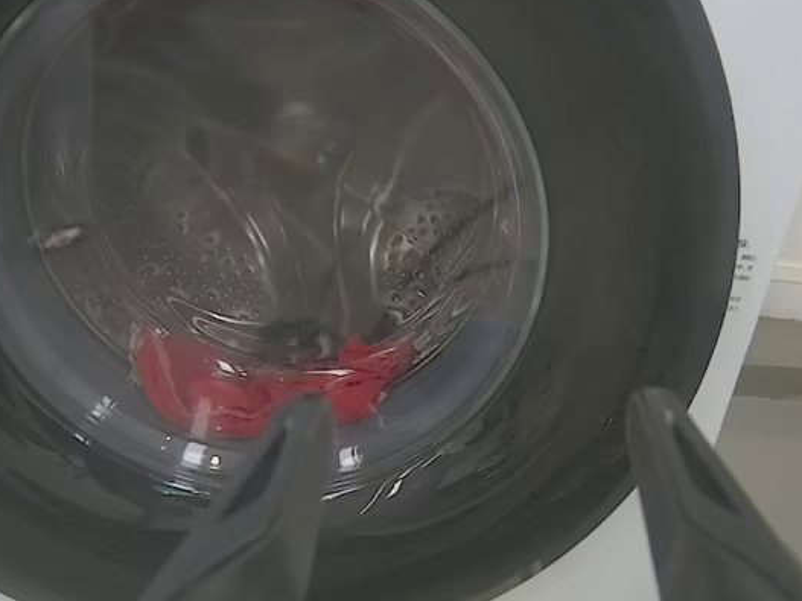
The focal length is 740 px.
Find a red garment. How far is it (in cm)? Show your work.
Location: (210, 394)
Edges: (141, 381), (387, 390)
Size in pixels = sqrt((387 - 141)^2 + (390 - 381)^2) = 246 px
Real size ≈ 15.7 cm
Distance = focal length * real size / size in pixels = 740 * 15.7 / 246 = 47.2 cm
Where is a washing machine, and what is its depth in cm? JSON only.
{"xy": [190, 90], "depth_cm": 39.4}
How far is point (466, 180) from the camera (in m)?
0.42
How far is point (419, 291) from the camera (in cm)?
47.6
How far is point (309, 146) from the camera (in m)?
0.42
